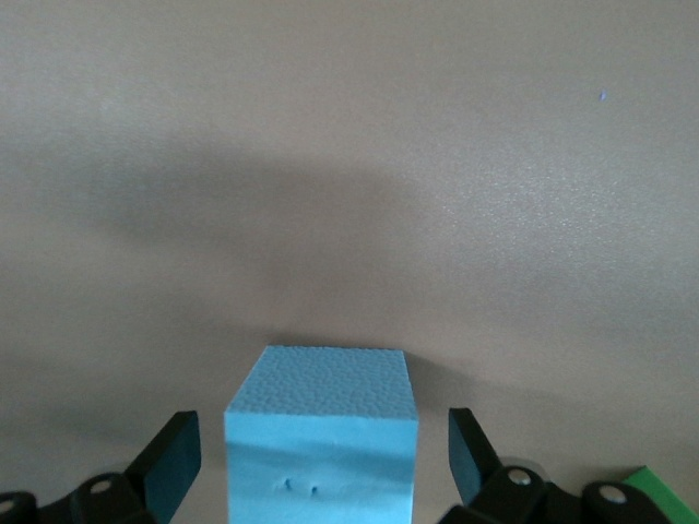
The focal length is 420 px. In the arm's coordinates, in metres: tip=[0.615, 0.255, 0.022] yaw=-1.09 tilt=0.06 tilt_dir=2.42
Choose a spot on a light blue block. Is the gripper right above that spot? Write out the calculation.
Light blue block: at (321, 419)
Spot straight below the gripper: (324, 417)
Gap right in the picture ≈ 0.004 m
Gap up in the picture ≈ 0.016 m
Picture right, in the arm's axes = (cos(yaw), sin(yaw)) = (cos(-1.09), sin(-1.09)) = (0.462, -0.887)
Picture up, in the arm's axes = (-sin(yaw), cos(yaw)) = (0.887, 0.462)
Move = gap right × picture right + gap up × picture up = 0.004 × (0.462, -0.887) + 0.016 × (0.887, 0.462) = (0.016, 0.004) m
Target = tip + move = (0.615, 0.255) + (0.016, 0.004) = (0.631, 0.259) m
Distance to move = √(0.016² + 0.004²) = 0.016 m
Lined up (within 0.02 m)? 0.016 < 0.02, so yes
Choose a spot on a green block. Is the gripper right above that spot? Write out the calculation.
Green block: at (644, 479)
Spot straight below the gripper: (324, 417)
Gap right in the picture ≈ 0.140 m
Gap up in the picture ≈ -0.041 m
Picture right, in the arm's axes = (cos(yaw), sin(yaw)) = (cos(-1.09), sin(-1.09)) = (0.462, -0.887)
Picture up, in the arm's axes = (-sin(yaw), cos(yaw)) = (0.887, 0.462)
Move = gap right × picture right + gap up × picture up = 0.140 × (0.462, -0.887) + (-0.041) × (0.887, 0.462) = (0.028, -0.143) m
Target = tip + move = (0.615, 0.255) + (0.028, -0.143) = (0.643, 0.112) m
Distance to move = √(0.028² + (-0.143)²) = 0.146 m
Lined up (within 0.02 m)? 0.146 ≥ 0.02, so no
